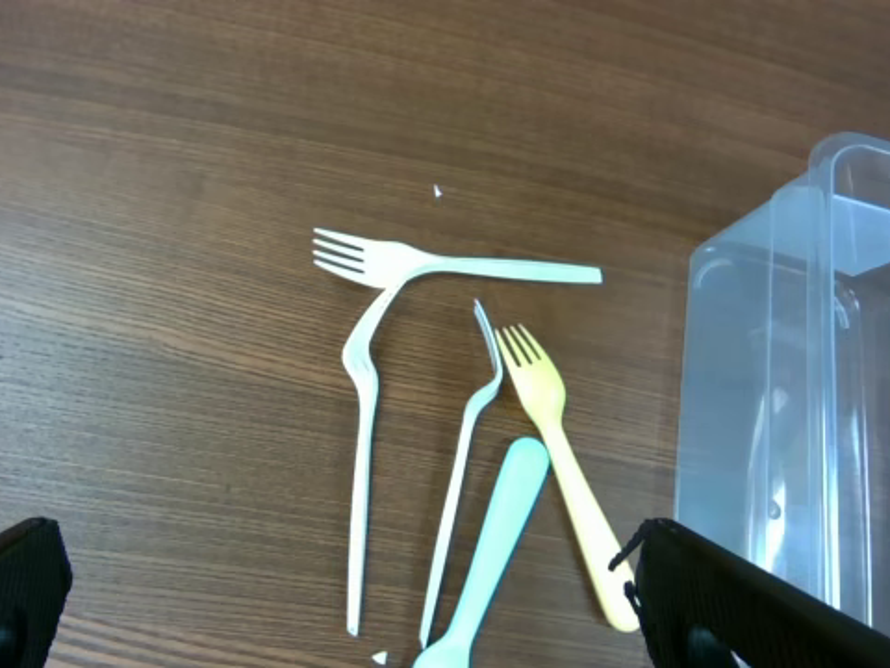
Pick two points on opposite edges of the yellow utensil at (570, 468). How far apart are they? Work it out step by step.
Actual size ≈ 15.9 cm
Edge pixels: (516, 329), (634, 629)
Size in pixels = √((634 − 516)² + (629 − 329)²) = 322 px
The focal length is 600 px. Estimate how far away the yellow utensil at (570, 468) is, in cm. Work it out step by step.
Depth = focal length × actual size / size in pixels = 600 × 15.9 / 322 = 29.6 cm
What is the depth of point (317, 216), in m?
0.329
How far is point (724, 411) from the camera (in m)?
0.329
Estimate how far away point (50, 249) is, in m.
0.304
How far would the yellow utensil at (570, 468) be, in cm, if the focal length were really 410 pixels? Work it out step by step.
Depth = focal length × actual size / size in pixels = 410 × 15.9 / 322 = 20.2 cm
